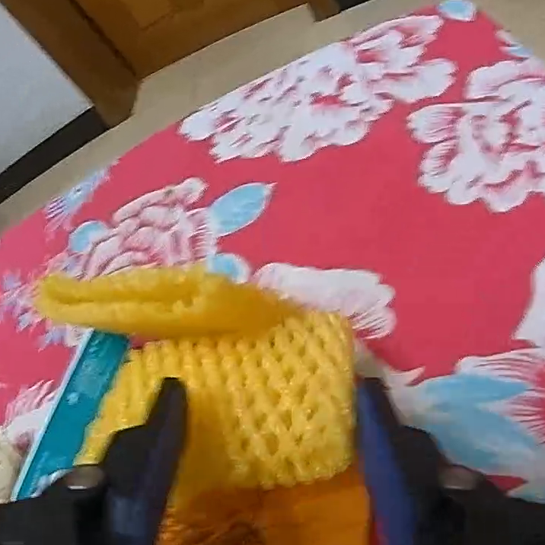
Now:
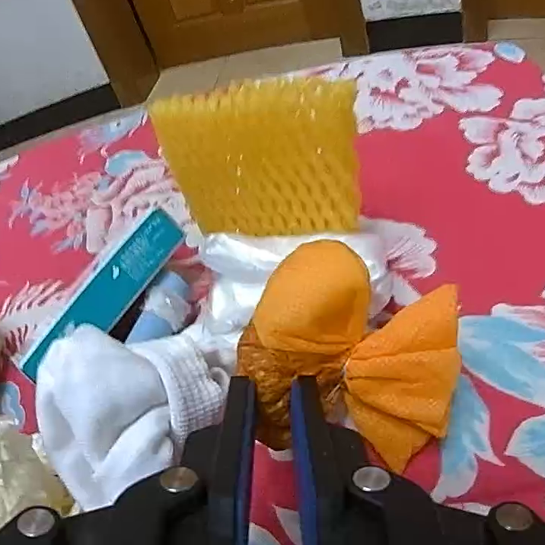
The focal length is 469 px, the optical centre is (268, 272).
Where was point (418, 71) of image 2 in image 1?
[359, 61]
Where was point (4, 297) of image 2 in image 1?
[7, 402]
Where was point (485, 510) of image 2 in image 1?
out of view
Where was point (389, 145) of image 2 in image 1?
[335, 168]
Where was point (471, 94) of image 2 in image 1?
[419, 76]
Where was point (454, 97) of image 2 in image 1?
[401, 84]
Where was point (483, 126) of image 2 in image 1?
[436, 118]
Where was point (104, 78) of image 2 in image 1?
[87, 104]
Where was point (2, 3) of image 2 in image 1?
out of view
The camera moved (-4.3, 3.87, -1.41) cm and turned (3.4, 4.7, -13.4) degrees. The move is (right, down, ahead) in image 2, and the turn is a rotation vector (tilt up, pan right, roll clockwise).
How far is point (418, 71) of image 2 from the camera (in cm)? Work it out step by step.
In image 1: (359, 61)
Lens distortion: too large to triangulate
Depth ~ 29.2 cm
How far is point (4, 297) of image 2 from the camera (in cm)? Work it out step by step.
In image 1: (7, 402)
Lens distortion: too large to triangulate
Depth ~ 25.1 cm
